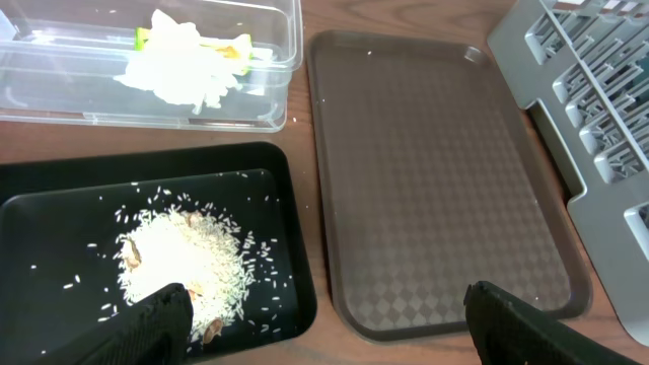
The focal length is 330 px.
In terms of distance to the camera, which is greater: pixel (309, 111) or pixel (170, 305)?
pixel (309, 111)

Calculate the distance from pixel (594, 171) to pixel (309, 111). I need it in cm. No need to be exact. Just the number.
36

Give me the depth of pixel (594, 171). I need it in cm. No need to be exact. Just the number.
40

